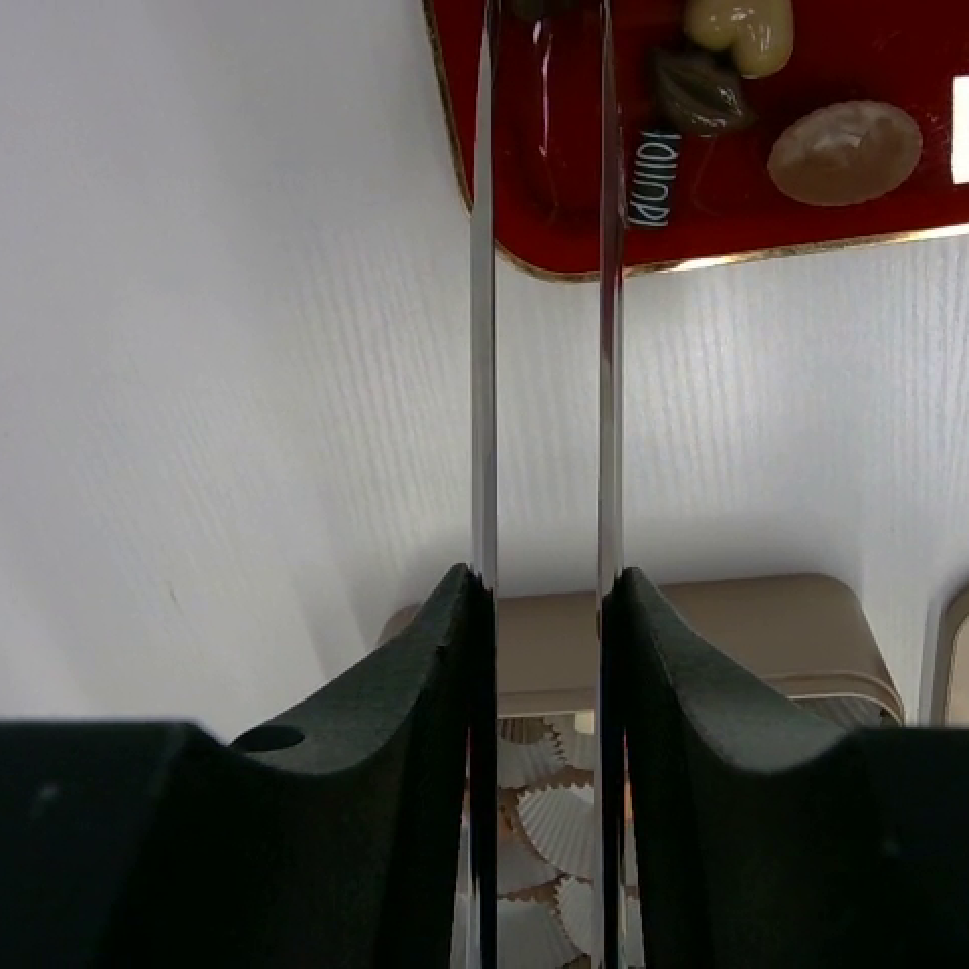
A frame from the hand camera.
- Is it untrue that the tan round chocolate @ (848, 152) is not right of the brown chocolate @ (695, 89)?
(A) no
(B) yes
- (B)
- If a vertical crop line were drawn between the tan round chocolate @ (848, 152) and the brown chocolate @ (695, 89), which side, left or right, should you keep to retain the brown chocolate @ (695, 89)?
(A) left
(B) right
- (A)
